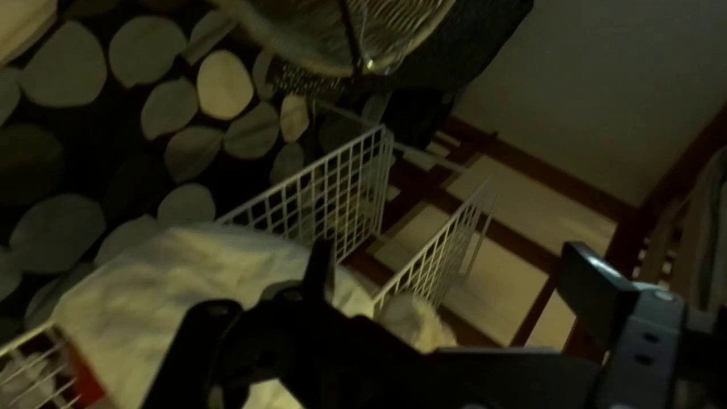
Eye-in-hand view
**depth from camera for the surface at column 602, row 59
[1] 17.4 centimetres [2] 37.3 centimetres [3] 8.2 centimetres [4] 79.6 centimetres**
[4]

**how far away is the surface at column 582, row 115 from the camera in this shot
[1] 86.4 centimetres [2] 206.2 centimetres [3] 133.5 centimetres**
[1]

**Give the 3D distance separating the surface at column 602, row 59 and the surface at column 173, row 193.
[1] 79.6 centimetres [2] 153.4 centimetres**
[1]

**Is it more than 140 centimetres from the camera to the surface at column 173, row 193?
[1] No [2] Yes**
[1]

